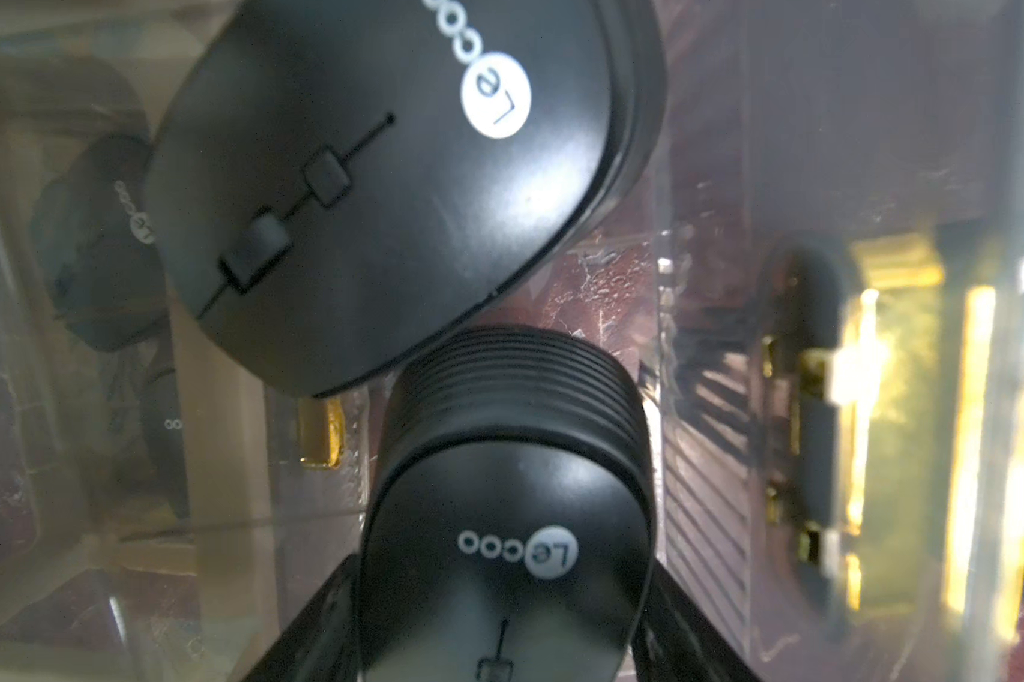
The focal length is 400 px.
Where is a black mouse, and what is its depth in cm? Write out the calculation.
Position in the image: (509, 528)
Endpoints: (368, 513), (653, 513)
Size in pixels = 653 - 368 = 285 px
Physical size ≈ 5.3 cm
Distance from the camera = focal length × physical size / size in pixels = 400 × 5.3 / 285 = 7.4 cm
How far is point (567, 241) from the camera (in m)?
0.062
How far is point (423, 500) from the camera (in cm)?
7.2
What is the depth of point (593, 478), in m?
0.070
